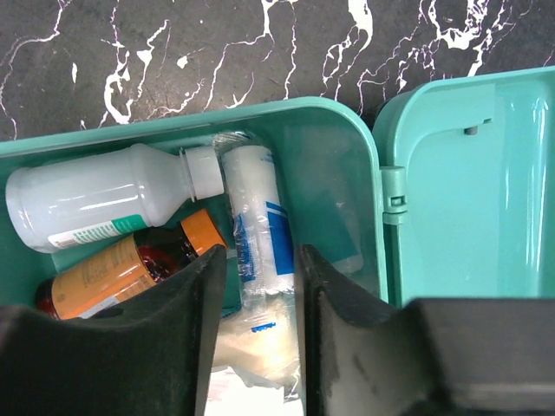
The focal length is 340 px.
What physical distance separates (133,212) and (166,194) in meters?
0.019

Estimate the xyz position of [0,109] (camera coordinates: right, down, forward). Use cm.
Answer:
(-15.0, -5.5, 18.2)

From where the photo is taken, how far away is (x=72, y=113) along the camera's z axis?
0.629 feet

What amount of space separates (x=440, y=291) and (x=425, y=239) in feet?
0.113

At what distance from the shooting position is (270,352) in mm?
191

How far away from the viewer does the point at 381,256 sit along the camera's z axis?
0.118m

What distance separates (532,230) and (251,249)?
0.179 metres

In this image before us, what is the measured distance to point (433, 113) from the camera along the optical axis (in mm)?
141

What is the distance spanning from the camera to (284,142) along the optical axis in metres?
0.191

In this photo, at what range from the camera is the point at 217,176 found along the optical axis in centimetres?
18.4

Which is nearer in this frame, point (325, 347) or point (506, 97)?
point (325, 347)

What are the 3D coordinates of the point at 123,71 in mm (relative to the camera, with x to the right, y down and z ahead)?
(-89, -80, 194)

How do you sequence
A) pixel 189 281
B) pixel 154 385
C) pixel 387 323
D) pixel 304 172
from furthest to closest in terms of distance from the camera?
pixel 304 172
pixel 189 281
pixel 154 385
pixel 387 323

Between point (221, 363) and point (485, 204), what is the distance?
170 millimetres

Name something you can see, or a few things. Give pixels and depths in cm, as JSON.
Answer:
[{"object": "gauze roll", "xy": [251, 199], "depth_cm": 18.7}, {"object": "medicine kit", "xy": [347, 173], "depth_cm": 12.5}]

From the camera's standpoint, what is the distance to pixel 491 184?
18.9 cm

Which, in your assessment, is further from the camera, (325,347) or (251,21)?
(251,21)

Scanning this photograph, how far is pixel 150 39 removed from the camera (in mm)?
195
